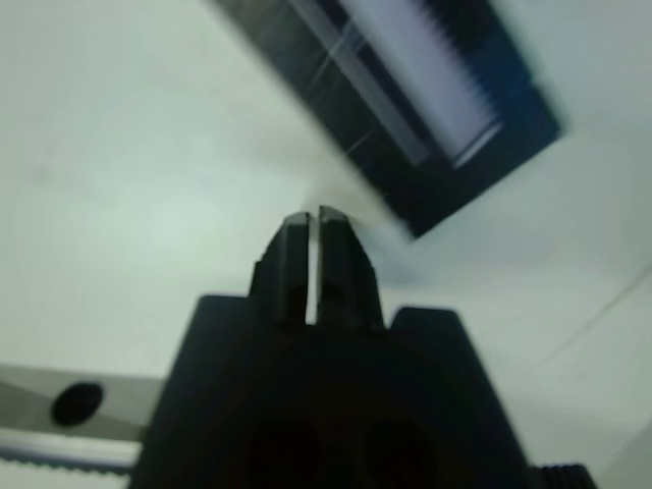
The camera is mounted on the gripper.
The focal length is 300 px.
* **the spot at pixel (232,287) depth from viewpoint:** 5.1 inches
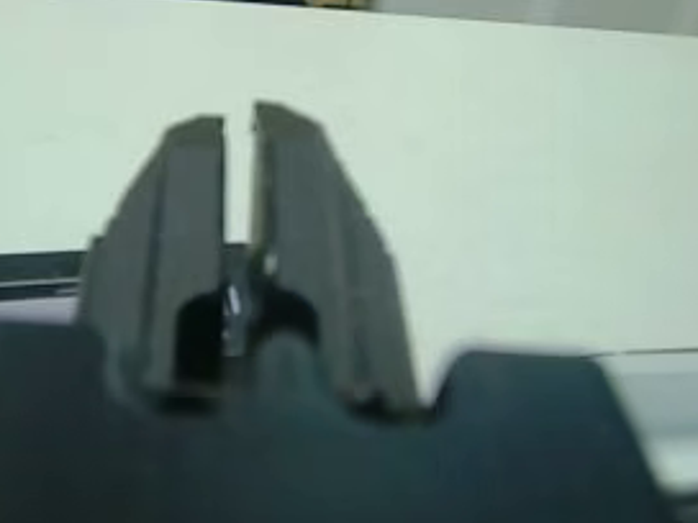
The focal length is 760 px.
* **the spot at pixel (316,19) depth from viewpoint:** 25.2 inches
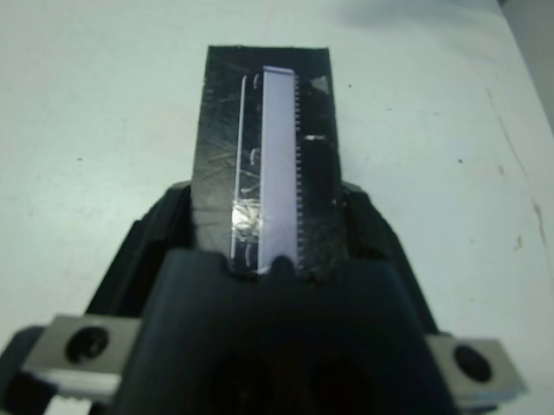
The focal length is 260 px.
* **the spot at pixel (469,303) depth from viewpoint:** 5.5 inches
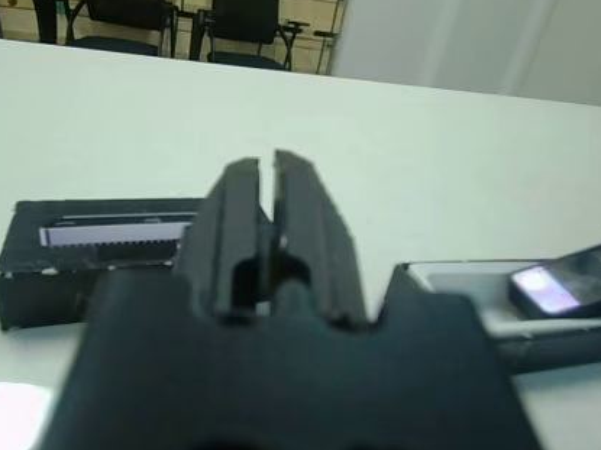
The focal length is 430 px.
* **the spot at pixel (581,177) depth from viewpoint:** 17.5 inches
